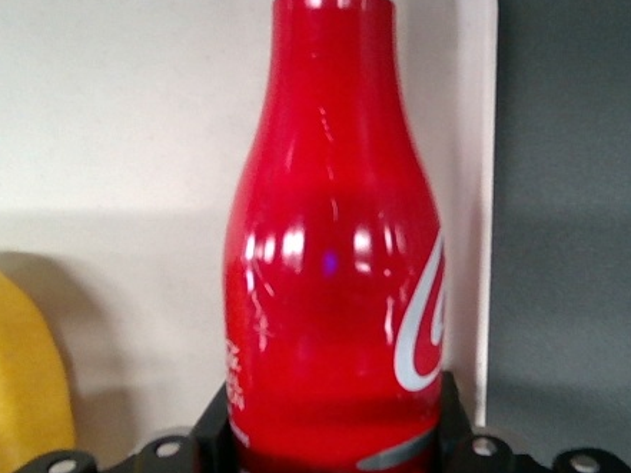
The red coke bottle near (336,237) and the beige tray near (89,50): which is further from the camera? Format: JSON
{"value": "beige tray"}
what depth is the surface at (57,197) at
Measure in inches. Roughly is fine. Format: JSON
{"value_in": 7}
i need the depth for the surface at (461,332)
Measure in inches. Roughly is fine. Format: JSON
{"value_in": 6}
How far is the surface at (477,70) from where the picture was taken? Measure in inches. Roughly is fine. Format: JSON
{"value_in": 6}
Between the surface at (578,356) and the beige tray near (89,50), how far is it? Measure in inches. Roughly is fine. Format: JSON
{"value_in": 7}
In the actual world, the red coke bottle near (336,237) is how far from the surface at (77,95)? Measure in inches. Roughly is fine. Format: JSON
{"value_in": 4}
Less than 3in from the camera: is that where the surface at (77,95) is? Format: JSON
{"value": false}
